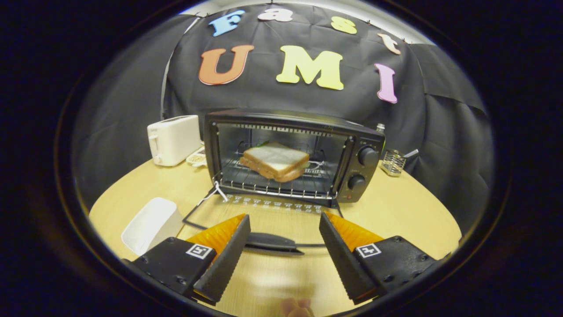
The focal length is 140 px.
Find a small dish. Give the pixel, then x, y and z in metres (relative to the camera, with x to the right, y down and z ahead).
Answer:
[196,158], at (-0.292, -0.021, 0.411)

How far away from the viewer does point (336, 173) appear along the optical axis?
0.818 ft

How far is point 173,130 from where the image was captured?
32.6 centimetres

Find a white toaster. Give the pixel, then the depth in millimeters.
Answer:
[173,140], 336 millimeters

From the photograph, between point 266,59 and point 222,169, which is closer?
point 222,169

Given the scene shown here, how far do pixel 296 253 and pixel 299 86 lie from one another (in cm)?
70.7

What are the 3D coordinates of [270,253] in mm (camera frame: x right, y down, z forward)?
(-21, 146, 168)

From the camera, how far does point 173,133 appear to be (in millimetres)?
328

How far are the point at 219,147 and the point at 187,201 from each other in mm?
159

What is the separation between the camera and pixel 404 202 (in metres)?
0.27

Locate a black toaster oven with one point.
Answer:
(360, 145)

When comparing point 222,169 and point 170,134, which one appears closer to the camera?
point 222,169

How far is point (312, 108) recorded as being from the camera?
24.39 inches

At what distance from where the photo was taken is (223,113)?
211 mm

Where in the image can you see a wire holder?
(393,162)

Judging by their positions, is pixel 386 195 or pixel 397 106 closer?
pixel 386 195

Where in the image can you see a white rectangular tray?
(150, 224)

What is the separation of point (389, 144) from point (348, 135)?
0.72 meters

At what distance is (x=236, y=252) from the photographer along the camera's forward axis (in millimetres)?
91

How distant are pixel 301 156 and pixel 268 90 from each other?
515mm

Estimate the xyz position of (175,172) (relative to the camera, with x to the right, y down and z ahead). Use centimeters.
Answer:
(-33.5, 2.8, 34.6)

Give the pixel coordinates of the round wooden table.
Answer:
(409, 211)

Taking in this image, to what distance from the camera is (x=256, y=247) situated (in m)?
0.17
